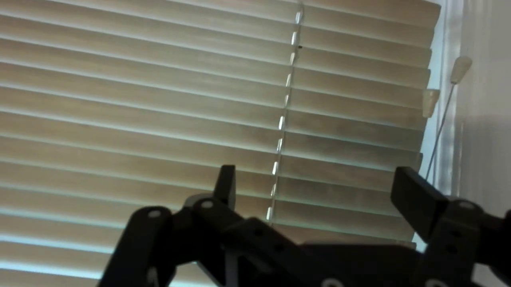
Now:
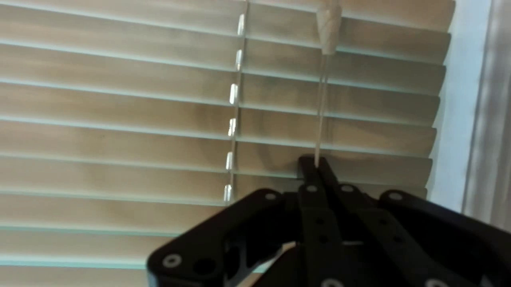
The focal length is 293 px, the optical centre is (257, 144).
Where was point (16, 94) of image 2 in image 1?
[140, 115]
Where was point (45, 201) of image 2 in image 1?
[147, 185]
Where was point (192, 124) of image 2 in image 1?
[246, 140]
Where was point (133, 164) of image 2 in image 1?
[206, 164]
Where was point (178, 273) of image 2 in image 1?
on the gripper
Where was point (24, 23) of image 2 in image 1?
[151, 74]
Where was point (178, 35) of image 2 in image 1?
[241, 84]
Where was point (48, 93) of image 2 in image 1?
[158, 116]
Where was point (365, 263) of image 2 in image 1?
on the gripper
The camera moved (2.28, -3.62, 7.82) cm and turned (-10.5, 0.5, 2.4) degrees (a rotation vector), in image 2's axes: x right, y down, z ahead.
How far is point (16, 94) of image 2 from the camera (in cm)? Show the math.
In image 1: (140, 115)
Lens distortion: small
Without the rotation = (140, 115) rotated by (10.5, -0.5, -2.4) degrees = (131, 64)
Disparity in x = 131 - 16 = 115 px
Pixels from centre = 131 - 257 = -126 px
Depth = (focal length * move right - pixels from centre * move ahead) / disparity = (293 * 2.28 - (-126) * 7.82) / 115 = (668.04 - (-985.32)) / 115 = 1653.36 / 115 = 14.4 cm
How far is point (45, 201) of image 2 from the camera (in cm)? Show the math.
In image 1: (147, 185)
Lens distortion: small
Without the rotation = (147, 185) rotated by (10.5, -0.5, -2.4) degrees = (146, 136)
Disparity in x = 146 - 45 = 101 px
Pixels from centre = 146 - 257 = -111 px
Depth = (focal length * move right - pixels from centre * move ahead) / disparity = (293 * 2.28 - (-111) * 7.82) / 101 = (668.04 - (-868.02)) / 101 = 1536.06 / 101 = 15.2 cm
